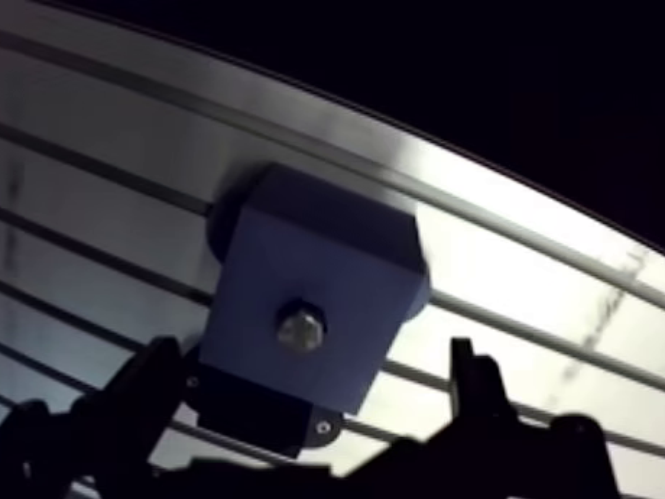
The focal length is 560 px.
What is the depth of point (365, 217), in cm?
24.1
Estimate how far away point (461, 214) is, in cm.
28.0
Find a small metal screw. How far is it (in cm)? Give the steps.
Position in the image: (301, 331)
Endpoints: (280, 320), (323, 342)
Apparent span = √((323 - 280)² + (342 - 320)²) = 48 px
Actual span ≈ 1.9 cm
Depth = focal length · actual span / apparent span = 560 · 1.9 / 48 = 22.2 cm
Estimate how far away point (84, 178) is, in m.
0.255
